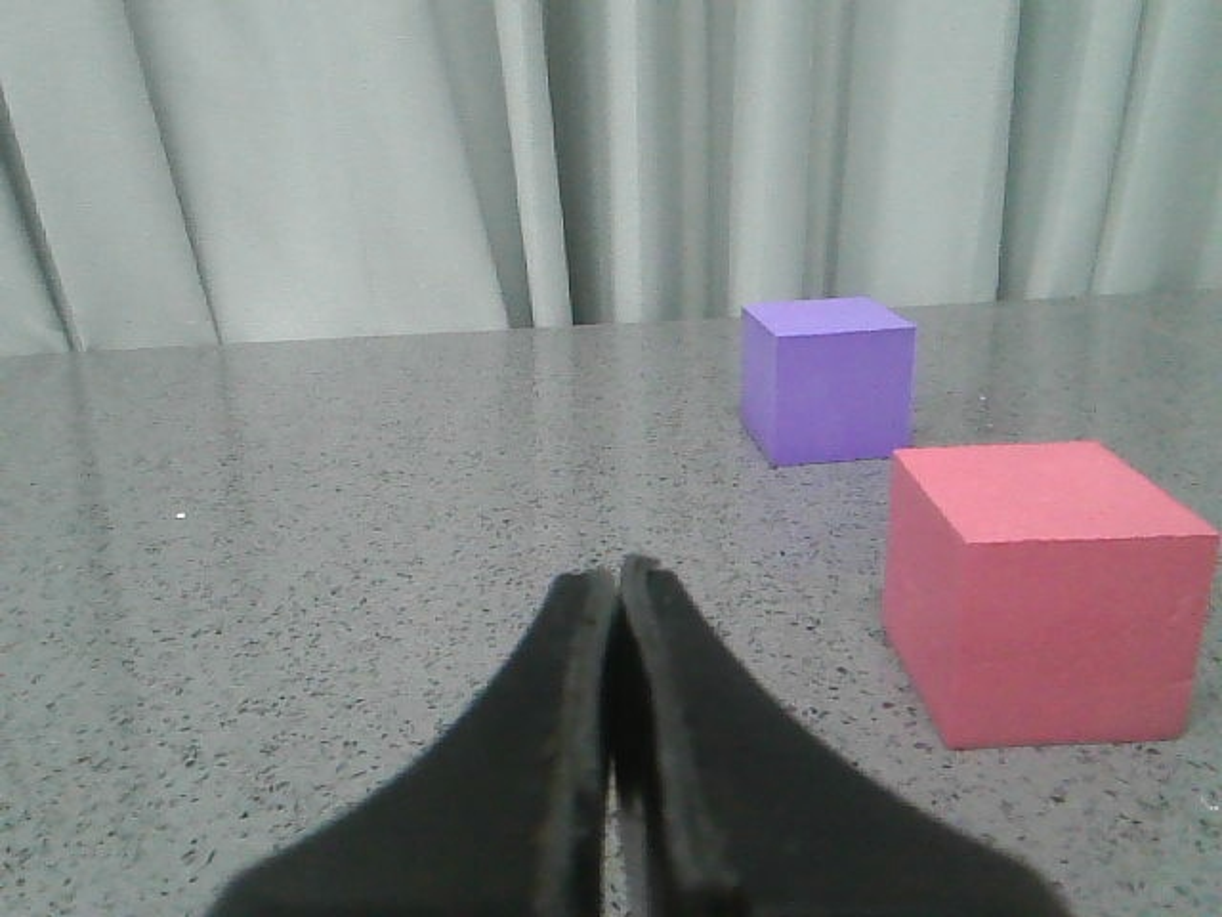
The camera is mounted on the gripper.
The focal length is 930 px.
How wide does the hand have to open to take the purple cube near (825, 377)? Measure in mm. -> 80mm
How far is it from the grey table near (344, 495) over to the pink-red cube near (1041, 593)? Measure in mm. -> 281mm
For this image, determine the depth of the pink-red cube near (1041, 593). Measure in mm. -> 224mm
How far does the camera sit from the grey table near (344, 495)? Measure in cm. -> 40.2cm
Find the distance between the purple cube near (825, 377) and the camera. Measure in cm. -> 40.0cm
